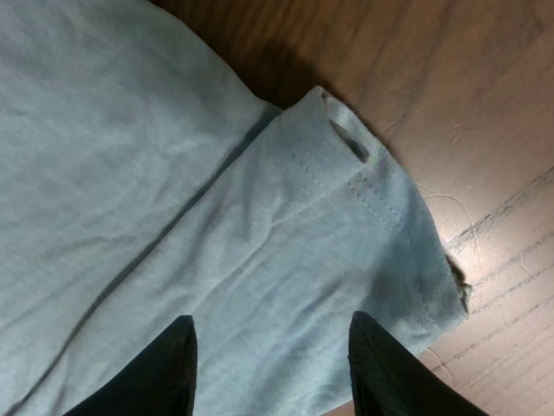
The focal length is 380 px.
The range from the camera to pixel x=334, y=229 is 0.156m.
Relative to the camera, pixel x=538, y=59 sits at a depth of 0.127m.
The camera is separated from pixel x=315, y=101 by 0.132m.
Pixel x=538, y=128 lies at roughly 0.136m from the camera.
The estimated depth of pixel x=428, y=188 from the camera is 0.148m.
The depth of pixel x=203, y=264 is 0.164m.
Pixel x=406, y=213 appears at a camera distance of 0.150m.
